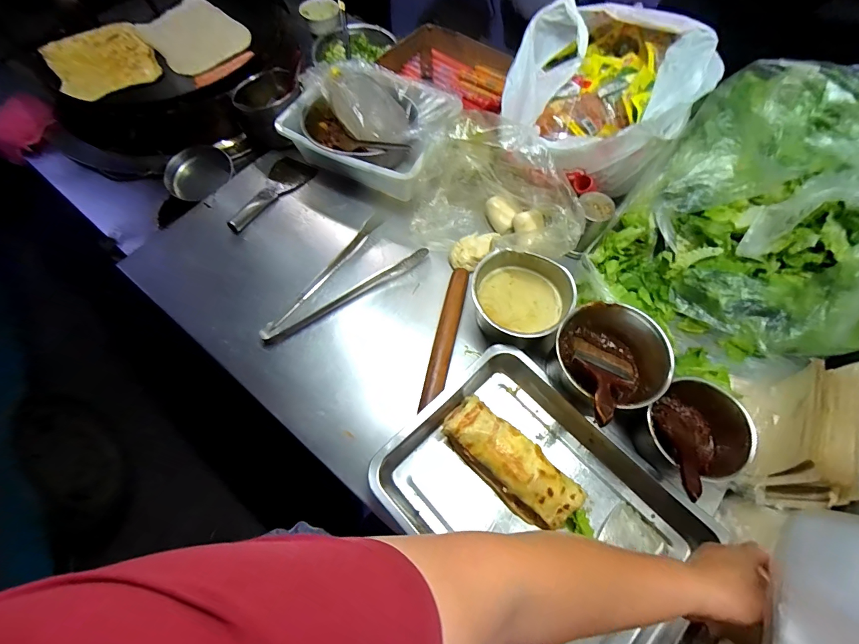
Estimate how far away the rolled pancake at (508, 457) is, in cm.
51.6
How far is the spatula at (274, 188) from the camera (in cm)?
75.7
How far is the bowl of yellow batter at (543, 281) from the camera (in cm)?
60.9
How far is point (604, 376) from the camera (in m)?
0.503
